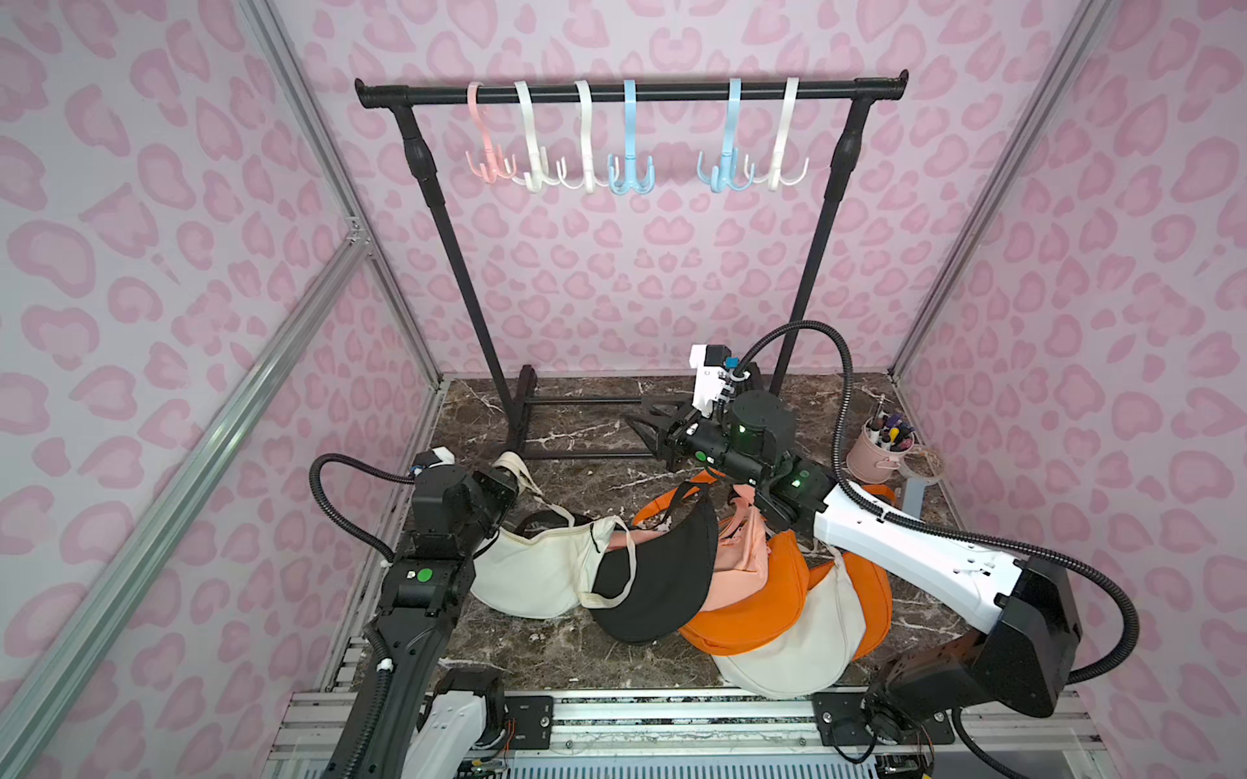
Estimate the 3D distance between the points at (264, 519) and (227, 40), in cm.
67.1
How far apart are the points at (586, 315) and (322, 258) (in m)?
0.52
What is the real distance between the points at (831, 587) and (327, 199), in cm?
112.7
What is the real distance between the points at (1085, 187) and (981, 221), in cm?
18.4
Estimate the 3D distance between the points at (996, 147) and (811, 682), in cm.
96.7
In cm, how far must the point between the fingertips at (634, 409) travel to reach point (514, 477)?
21.4
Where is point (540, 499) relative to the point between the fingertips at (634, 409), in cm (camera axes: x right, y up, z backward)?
-14.8, -14.1, -6.8
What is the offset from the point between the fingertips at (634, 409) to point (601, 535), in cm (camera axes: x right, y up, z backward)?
-5.7, -21.2, -12.4
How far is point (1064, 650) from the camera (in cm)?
44.3
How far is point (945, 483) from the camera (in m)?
1.07
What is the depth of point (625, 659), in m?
0.81
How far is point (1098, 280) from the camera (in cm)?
73.4
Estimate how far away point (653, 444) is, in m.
0.67
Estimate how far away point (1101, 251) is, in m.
0.73
